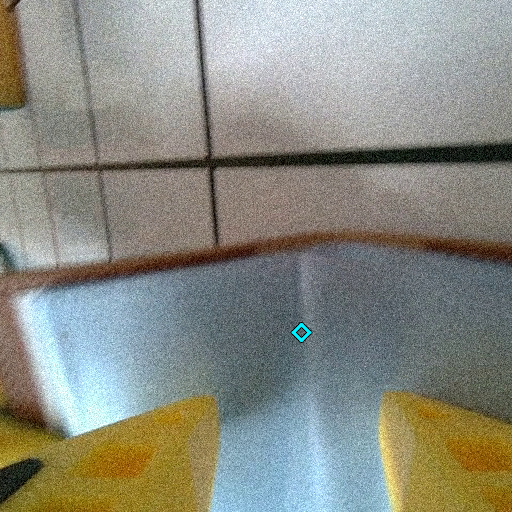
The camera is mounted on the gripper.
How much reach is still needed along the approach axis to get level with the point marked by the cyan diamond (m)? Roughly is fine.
Approx. 0.02 m
